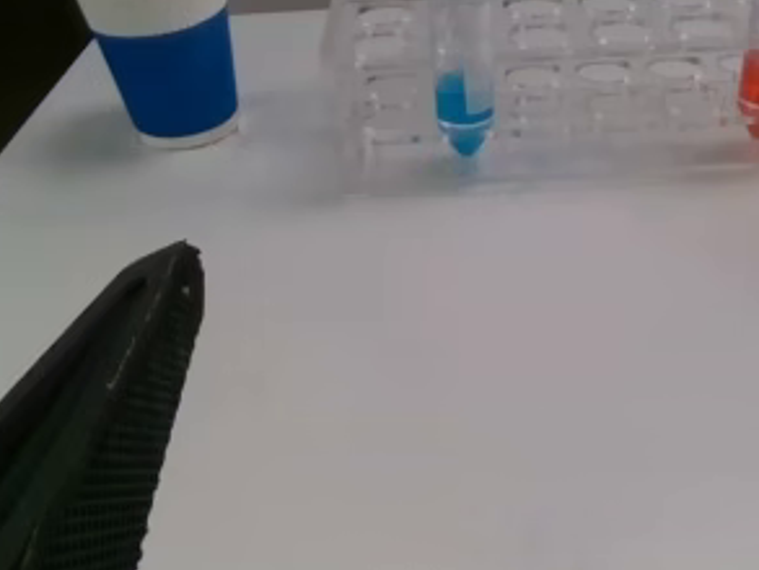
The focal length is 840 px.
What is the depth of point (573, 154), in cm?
41.2
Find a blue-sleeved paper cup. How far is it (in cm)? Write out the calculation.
Pixel: (180, 89)
Opposite edges: (103, 50), (229, 38)
Size in pixels = √((229 - 103)² + (50 - 38)²) = 127 px
Real size ≈ 6.3 cm
Depth = focal length · real size / size in pixels = 840 · 6.3 / 127 = 41.7 cm
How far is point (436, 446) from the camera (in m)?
0.295
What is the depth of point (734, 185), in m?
0.406
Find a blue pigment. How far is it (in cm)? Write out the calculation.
Pixel: (462, 123)
Opposite edges: (463, 81), (463, 154)
Size in pixels = 154 - 81 = 73 px
Real size ≈ 3.5 cm
Depth = focal length · real size / size in pixels = 840 · 3.5 / 73 = 40.3 cm
